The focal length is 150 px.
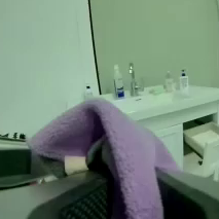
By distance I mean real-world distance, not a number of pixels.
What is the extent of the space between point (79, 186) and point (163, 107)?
2.303ft

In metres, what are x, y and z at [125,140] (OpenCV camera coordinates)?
(0.009, 0.018, 0.091)

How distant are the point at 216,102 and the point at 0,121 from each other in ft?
4.858

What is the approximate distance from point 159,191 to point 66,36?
1.134 meters

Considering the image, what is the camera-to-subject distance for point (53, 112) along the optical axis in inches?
43.85

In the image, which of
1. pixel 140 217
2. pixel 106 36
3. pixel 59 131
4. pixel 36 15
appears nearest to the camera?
pixel 140 217

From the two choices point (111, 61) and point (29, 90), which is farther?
point (111, 61)

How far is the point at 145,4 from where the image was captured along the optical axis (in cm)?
120.7

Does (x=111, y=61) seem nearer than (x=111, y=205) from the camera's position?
No

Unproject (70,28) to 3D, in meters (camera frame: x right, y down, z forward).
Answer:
(-0.292, -0.561, 1.007)

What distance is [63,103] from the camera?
1112 mm

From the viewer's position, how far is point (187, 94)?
3.213 ft

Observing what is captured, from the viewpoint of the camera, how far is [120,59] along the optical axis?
4.235ft

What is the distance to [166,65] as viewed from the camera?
54.45 inches

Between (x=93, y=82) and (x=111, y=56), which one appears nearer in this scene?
(x=93, y=82)

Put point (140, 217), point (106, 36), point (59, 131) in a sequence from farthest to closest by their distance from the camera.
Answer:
point (106, 36) → point (59, 131) → point (140, 217)

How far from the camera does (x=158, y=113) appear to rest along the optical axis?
0.725 metres

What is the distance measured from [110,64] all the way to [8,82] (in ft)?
2.600

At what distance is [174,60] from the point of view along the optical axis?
4.553 feet

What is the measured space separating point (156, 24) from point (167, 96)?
74.3 centimetres

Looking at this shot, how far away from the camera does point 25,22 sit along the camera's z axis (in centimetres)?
94.1

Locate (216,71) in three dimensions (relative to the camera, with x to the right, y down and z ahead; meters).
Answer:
(1.267, -0.435, 1.535)

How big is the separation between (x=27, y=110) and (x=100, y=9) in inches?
38.68
